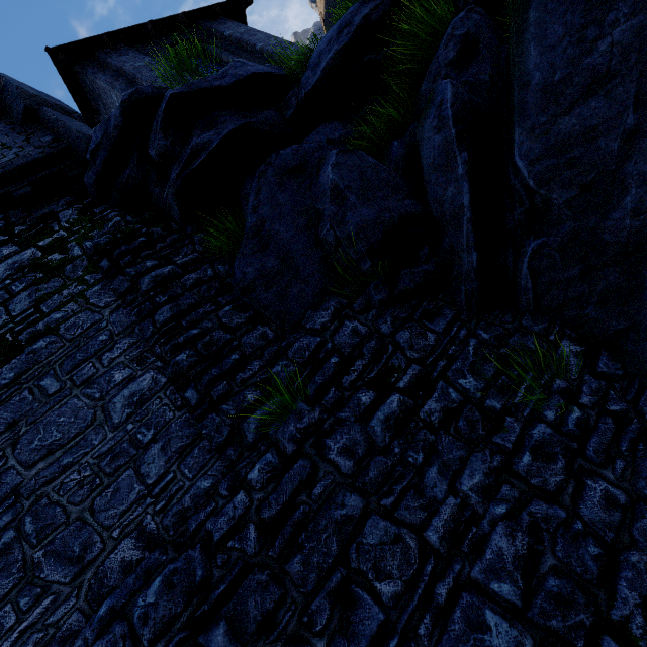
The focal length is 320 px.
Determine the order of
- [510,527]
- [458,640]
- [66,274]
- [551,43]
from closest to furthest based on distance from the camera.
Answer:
[458,640] < [510,527] < [551,43] < [66,274]

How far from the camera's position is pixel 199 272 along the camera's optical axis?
5441mm

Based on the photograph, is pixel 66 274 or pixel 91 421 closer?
pixel 91 421

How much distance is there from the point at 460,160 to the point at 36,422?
6390mm

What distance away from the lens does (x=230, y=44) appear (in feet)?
35.3

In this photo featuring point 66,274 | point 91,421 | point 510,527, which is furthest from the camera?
point 66,274

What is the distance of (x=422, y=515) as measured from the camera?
10.7 feet

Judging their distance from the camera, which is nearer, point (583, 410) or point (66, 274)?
point (583, 410)

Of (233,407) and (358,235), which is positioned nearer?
(233,407)

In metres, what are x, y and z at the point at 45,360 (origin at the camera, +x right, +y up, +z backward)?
(-3.97, -0.53, -4.62)

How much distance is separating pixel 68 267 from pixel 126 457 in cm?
364

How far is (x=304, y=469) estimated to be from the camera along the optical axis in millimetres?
3584

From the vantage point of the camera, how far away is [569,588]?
279cm

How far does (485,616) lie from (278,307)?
402 cm

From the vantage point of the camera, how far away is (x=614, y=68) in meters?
3.24

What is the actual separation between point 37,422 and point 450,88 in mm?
6820

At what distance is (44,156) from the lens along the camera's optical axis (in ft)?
21.5

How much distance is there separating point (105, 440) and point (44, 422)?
34.5 inches

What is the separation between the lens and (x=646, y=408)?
352 cm

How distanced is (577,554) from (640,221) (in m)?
3.45

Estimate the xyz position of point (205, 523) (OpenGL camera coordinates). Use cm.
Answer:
(-129, -218, -354)

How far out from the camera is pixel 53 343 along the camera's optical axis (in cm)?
477

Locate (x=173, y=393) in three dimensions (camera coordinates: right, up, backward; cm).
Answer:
(-205, -96, -442)
